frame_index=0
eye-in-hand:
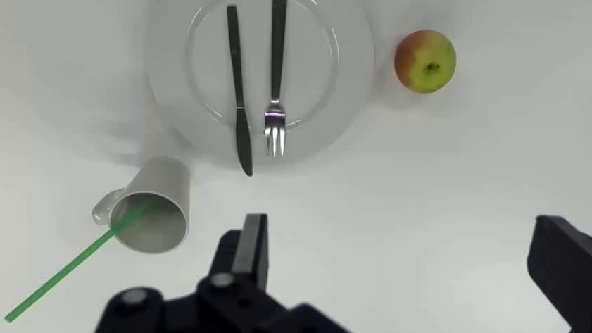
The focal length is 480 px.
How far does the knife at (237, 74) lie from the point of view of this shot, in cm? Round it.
Seen from the camera, the knife at (237, 74) lies at a depth of 56cm.

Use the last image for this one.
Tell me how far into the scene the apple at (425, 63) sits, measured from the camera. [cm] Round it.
The camera sees the apple at (425, 63) at a depth of 52cm.

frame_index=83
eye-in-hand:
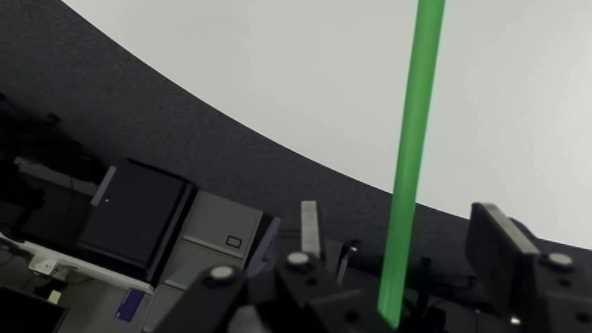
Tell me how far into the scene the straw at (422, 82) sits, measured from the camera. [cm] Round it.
From where the picture was taken, the straw at (422, 82) is about 14cm away.

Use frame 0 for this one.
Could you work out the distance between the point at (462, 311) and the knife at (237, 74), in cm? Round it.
The Euclidean distance from the point at (462, 311) to the knife at (237, 74) measures 52cm.

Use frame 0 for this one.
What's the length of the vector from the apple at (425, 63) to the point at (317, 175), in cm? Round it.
The estimated distance from the point at (317, 175) to the apple at (425, 63) is 21cm.

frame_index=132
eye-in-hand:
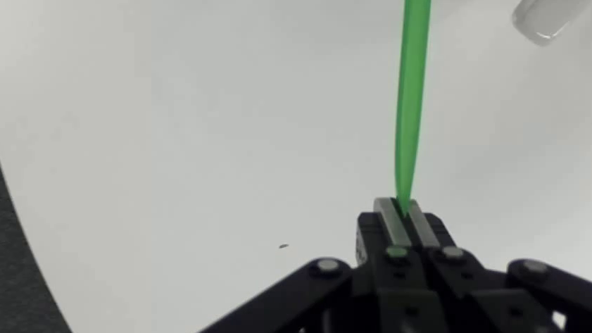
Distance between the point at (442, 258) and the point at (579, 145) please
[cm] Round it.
The segment joining the point at (442, 258) and the point at (579, 145) has a length of 23cm.

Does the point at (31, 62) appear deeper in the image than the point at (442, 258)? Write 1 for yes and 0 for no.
1

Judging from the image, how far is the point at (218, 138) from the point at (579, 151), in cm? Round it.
The estimated distance from the point at (579, 151) to the point at (218, 138) is 24cm.

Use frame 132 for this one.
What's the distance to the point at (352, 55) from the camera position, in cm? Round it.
From where the picture was taken, the point at (352, 55) is about 32cm away.

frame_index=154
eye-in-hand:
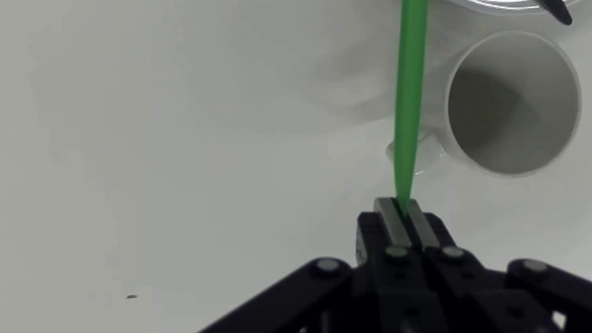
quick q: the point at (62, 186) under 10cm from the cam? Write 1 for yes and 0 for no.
0

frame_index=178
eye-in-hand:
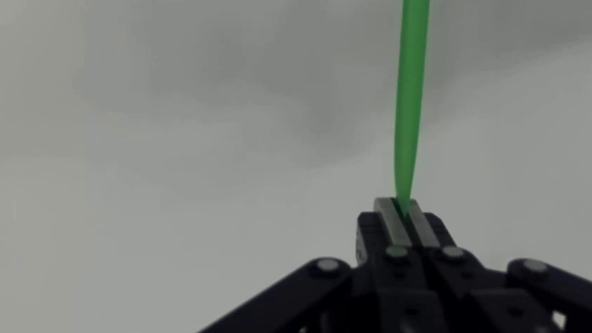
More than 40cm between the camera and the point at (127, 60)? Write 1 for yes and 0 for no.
0

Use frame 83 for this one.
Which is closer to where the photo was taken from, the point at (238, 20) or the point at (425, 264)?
Between the point at (238, 20) and the point at (425, 264), the one more in the foreground is the point at (238, 20).

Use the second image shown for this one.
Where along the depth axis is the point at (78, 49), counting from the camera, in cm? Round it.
From the lens, the point at (78, 49) is about 206cm away.

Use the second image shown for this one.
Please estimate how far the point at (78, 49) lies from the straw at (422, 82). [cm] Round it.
From the point at (78, 49) to the straw at (422, 82) it is 219cm.

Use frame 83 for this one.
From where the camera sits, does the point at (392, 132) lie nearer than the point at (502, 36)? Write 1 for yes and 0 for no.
0

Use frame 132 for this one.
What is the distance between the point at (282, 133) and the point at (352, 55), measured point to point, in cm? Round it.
As the crow flies, the point at (282, 133) to the point at (352, 55) is 7cm.

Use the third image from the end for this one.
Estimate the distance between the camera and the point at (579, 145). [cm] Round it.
The estimated depth of the point at (579, 145) from the camera is 30cm.

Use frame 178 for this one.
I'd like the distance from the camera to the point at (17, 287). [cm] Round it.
From the lens, the point at (17, 287) is about 23cm away.

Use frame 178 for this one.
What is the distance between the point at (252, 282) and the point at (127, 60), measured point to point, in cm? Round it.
The straight-line distance between the point at (252, 282) and the point at (127, 60) is 11cm.

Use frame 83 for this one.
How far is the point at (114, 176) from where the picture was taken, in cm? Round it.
The point at (114, 176) is at a depth of 314cm.

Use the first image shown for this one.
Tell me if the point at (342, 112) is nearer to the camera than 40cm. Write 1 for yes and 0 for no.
0

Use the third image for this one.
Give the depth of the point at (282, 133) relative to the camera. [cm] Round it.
The point at (282, 133) lies at roughly 34cm from the camera.

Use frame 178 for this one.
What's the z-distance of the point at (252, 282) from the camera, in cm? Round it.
The z-distance from the camera to the point at (252, 282) is 22cm.

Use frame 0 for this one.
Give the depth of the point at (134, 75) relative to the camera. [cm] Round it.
Relative to the camera, the point at (134, 75) sits at a depth of 57cm.

